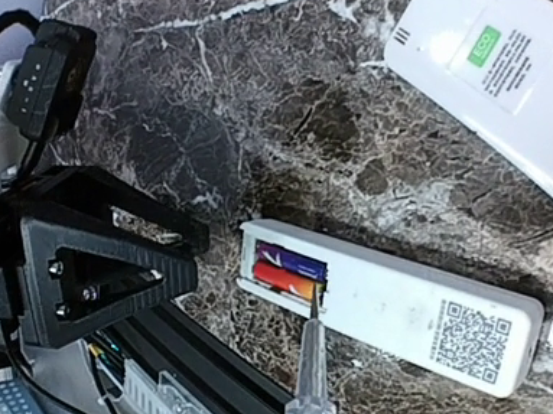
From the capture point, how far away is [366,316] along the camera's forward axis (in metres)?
0.196

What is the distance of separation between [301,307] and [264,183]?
73 mm

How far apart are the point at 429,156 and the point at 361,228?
0.047 m

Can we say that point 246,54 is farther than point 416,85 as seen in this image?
Yes

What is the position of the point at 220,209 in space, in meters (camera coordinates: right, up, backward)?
(-0.033, -0.002, -0.292)

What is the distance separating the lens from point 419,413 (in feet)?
0.667

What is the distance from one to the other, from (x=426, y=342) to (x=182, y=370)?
0.212m

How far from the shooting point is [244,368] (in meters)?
0.287

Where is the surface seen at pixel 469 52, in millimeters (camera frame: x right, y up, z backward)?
(67, 55, -159)

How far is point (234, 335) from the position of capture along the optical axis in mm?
291

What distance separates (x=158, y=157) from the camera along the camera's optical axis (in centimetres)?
33.8

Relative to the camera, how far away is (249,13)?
0.264 metres

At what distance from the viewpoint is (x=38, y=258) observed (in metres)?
0.194

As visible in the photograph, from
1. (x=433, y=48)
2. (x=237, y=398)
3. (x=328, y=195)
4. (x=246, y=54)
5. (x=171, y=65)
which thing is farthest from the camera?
(x=171, y=65)

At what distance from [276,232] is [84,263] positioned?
9.3 centimetres

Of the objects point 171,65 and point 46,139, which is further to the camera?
point 171,65

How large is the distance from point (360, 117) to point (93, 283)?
14.6 centimetres

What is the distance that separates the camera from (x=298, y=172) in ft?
0.804

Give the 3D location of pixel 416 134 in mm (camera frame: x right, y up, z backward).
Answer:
(58, 30, -197)

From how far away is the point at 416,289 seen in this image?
7.03 inches

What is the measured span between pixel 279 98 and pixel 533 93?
0.136 m

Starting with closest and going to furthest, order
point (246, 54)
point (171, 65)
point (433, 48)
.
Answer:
point (433, 48) < point (246, 54) < point (171, 65)
